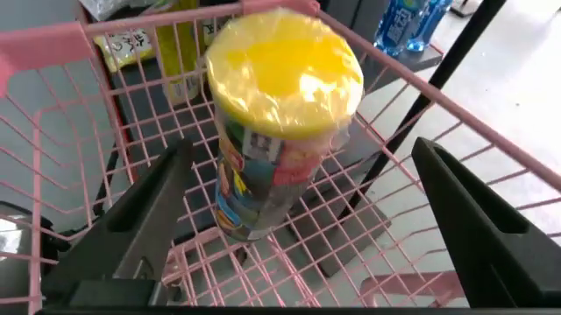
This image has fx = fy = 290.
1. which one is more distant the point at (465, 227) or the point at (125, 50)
Looks like the point at (125, 50).
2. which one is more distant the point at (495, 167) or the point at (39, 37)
Looks like the point at (495, 167).
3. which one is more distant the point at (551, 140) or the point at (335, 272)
Looks like the point at (551, 140).
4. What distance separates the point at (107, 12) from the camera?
Roughly 56 cm from the viewpoint.
